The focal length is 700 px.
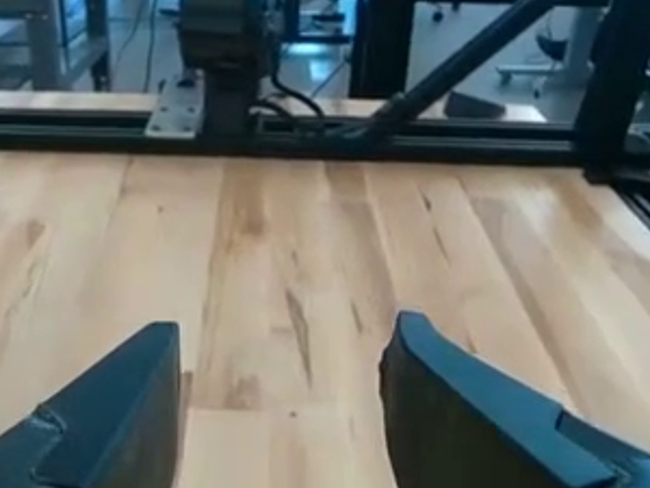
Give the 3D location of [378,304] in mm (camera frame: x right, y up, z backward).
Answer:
(35, -42, -500)

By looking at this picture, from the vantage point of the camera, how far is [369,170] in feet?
2.27

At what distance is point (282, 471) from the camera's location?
14.29 inches

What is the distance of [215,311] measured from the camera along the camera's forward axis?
1.564ft

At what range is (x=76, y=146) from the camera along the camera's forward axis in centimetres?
68.3

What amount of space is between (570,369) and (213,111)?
1.344 ft

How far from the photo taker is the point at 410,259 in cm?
55.6

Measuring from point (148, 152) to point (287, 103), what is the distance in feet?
0.54

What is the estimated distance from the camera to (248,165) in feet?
2.24

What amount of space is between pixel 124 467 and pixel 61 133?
677 mm

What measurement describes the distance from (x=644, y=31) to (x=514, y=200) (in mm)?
188

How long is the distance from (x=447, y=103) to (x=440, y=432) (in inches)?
31.19

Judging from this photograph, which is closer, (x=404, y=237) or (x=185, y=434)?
(x=185, y=434)

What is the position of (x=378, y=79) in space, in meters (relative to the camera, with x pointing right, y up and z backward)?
(0.088, 0.287, -1.243)

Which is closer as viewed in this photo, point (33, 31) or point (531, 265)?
point (531, 265)

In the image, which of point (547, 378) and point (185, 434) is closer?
point (185, 434)

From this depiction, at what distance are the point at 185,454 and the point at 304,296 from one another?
0.538 feet

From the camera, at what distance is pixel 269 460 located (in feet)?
1.21

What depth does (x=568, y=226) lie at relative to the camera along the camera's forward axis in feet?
2.04

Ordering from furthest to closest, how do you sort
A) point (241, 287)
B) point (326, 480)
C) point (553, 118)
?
point (553, 118), point (241, 287), point (326, 480)

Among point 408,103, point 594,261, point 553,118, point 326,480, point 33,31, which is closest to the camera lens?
point 326,480

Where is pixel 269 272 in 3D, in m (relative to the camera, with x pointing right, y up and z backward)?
(-0.043, -0.021, -0.524)

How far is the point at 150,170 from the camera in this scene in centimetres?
65.8
